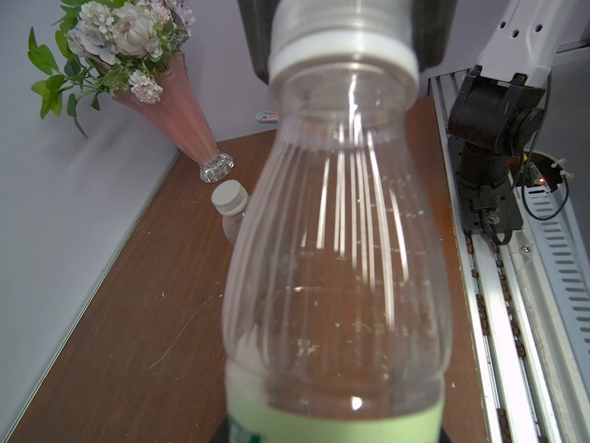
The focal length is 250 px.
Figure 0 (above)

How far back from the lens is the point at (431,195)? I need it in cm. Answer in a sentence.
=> Its depth is about 39.8 cm.
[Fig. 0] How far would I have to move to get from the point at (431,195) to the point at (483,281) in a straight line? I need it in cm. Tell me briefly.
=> Around 15.0 cm, point to point.
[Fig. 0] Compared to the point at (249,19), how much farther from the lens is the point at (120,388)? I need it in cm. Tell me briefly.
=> 32.6 cm, approximately.
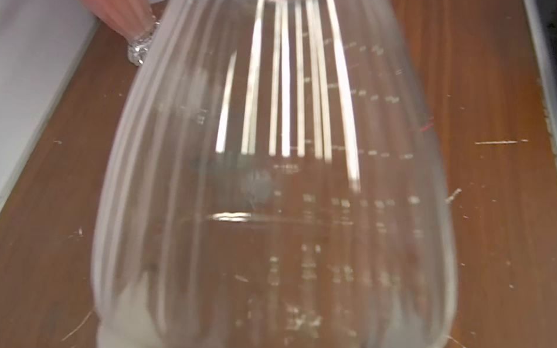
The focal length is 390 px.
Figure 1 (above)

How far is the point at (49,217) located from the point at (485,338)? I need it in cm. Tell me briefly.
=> Just about 51.6 cm.
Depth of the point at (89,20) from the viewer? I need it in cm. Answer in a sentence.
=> It's roughly 74.5 cm from the lens.
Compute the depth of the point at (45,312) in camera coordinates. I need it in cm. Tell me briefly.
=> Depth: 44.8 cm.
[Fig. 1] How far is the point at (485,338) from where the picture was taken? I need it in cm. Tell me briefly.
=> About 30.8 cm from the camera.
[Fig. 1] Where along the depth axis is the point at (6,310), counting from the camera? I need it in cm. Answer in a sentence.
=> The camera is 47.0 cm from the point at (6,310).
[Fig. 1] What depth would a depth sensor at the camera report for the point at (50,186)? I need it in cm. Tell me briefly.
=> About 55.8 cm.
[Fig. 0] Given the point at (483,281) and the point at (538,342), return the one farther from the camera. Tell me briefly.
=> Probably the point at (483,281).
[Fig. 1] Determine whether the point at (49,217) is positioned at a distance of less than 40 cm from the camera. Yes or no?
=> no
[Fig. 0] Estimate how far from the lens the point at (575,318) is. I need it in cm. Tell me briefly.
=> Estimated at 24.5 cm.
